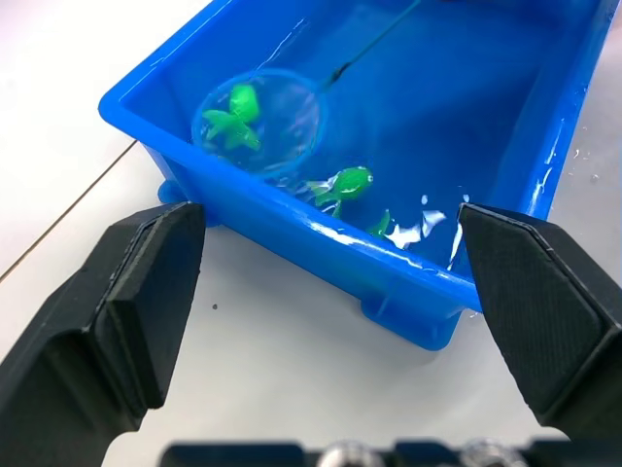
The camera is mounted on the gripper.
Point (274, 53) is further than point (397, 262) by how much? Report lengths in cm.
Answer:
11.9 cm
Check the photo: how much farther is point (383, 327) than point (493, 211)? Report lengths in cm.
Answer:
11.2 cm
Report the depth value at point (178, 339). Report lengths in cm.
Answer:
7.6 cm
Please report the distance between the lens and point (605, 23). Report lengths in cm.
Answer:
21.7 cm
I want to know how far point (161, 344) is from the camera. Report lengths in cm.
Answer:
6.8 cm
Taking depth into account, what's the distance between point (383, 327) and point (274, 53)? Report lengths in cm.
Answer:
19.2 cm
